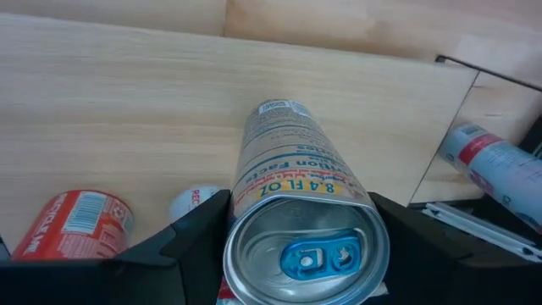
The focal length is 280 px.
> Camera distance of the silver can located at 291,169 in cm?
8.6
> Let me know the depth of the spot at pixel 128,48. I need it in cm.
17.5
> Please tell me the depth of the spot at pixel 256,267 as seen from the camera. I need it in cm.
8.4
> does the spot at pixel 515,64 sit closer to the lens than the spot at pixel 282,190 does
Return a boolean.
False
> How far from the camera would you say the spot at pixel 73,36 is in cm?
16.5
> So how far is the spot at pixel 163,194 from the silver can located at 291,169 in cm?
18.6
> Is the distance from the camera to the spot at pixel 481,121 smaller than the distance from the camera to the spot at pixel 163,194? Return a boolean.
False
